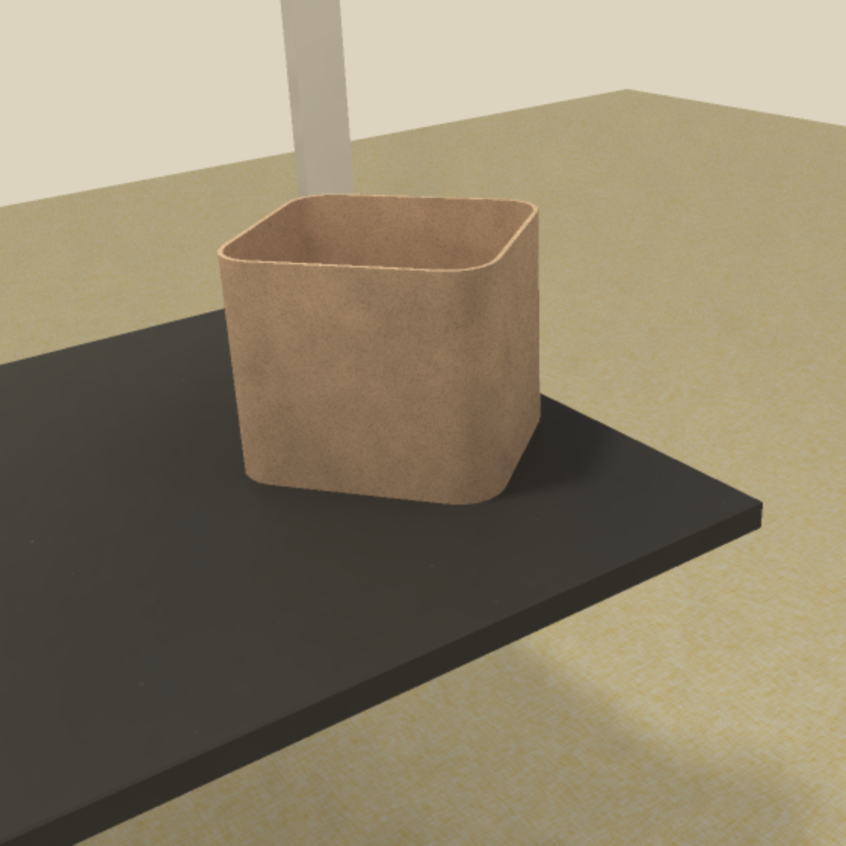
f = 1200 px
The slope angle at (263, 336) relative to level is 90°.
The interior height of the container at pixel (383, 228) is 22.0 centimeters.
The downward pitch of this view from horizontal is 25°.
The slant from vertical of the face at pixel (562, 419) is 90°.
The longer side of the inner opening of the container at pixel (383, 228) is 25.6 centimeters.
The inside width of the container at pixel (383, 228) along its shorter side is 22.5 centimeters.
